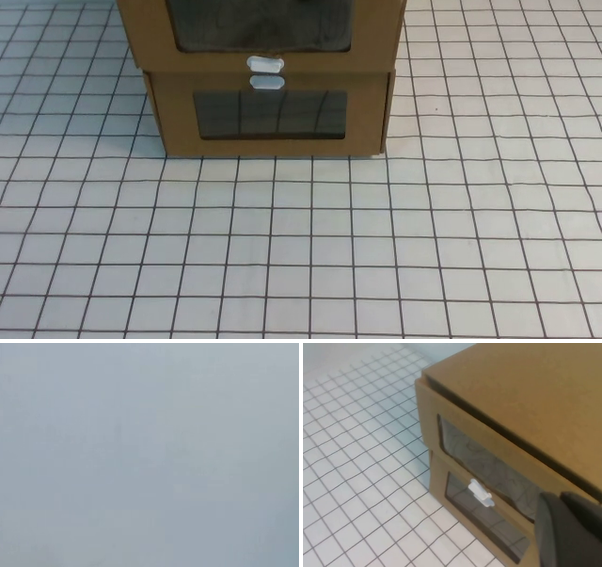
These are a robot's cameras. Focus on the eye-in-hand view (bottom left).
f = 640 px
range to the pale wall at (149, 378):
67.5 cm
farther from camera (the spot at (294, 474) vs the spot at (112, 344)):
The spot at (294, 474)
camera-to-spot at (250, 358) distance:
75.0 cm
